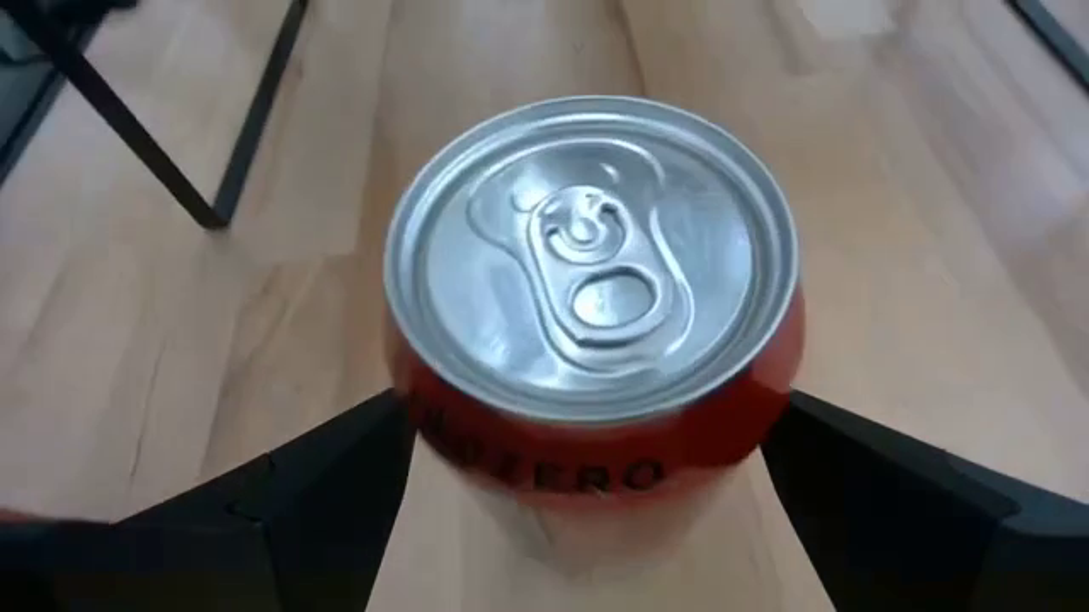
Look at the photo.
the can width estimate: 60mm
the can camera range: 78mm
